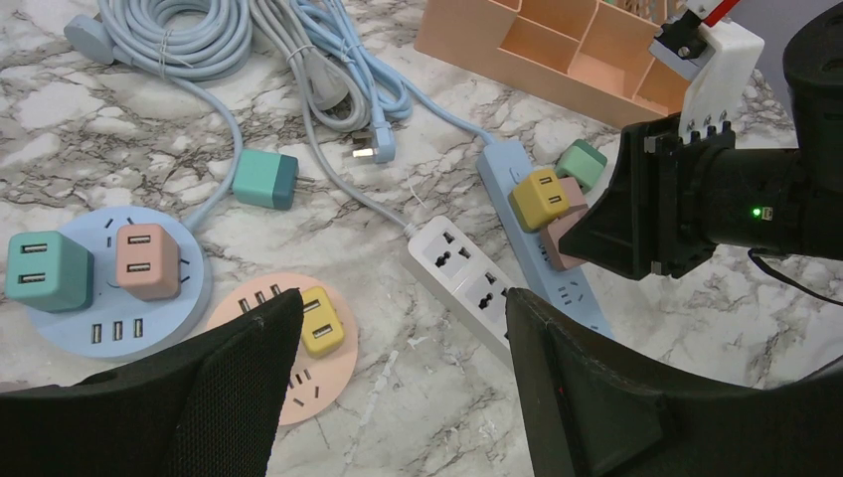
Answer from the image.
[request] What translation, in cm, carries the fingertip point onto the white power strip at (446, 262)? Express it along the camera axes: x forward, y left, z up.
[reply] 21.0, -2.5, 0.3
